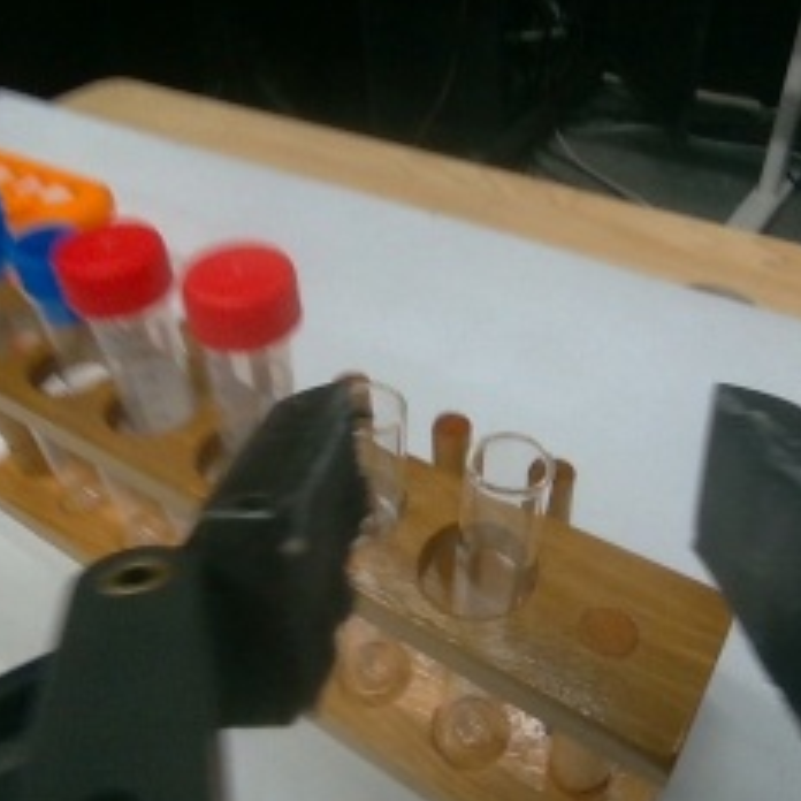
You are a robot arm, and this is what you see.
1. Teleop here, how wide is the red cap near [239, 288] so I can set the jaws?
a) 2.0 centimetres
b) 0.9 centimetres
a) 2.0 centimetres
